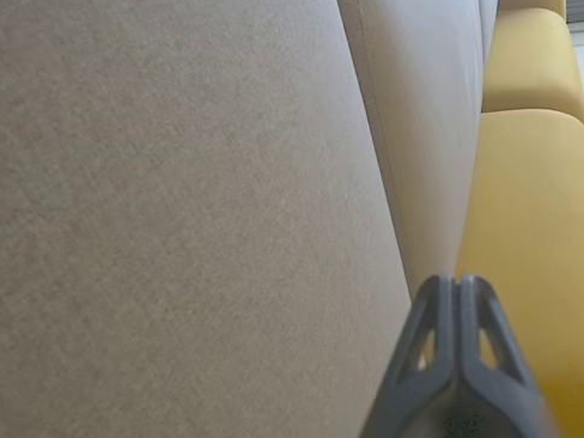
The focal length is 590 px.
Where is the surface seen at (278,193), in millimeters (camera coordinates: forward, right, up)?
(294, -6, 12)

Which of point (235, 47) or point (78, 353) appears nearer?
point (78, 353)

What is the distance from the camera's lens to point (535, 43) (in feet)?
6.945

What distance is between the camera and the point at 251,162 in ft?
0.904

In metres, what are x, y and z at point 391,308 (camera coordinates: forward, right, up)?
(0.456, 0.077, -0.070)

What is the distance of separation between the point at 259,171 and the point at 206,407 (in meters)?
0.105

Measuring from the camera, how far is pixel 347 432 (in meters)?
0.347

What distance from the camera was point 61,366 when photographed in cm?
18.2

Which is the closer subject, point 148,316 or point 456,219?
point 148,316

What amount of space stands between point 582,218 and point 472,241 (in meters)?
0.248

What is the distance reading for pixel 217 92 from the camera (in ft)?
0.842

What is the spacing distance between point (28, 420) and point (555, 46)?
229.1 centimetres

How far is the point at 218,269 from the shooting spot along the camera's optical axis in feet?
0.806

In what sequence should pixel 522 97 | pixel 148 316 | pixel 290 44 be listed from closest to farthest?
pixel 148 316
pixel 290 44
pixel 522 97

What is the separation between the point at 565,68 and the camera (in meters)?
1.893

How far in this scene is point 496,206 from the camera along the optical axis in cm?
123.2

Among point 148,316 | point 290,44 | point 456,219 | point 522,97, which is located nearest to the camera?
point 148,316

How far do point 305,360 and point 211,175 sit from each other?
0.113m

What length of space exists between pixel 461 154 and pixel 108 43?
942 mm

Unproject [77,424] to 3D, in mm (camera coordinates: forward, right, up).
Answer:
(185, -60, -59)

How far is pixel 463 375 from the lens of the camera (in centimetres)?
7.5

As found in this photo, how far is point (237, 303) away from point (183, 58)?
9.8cm

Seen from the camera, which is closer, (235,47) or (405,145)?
(235,47)
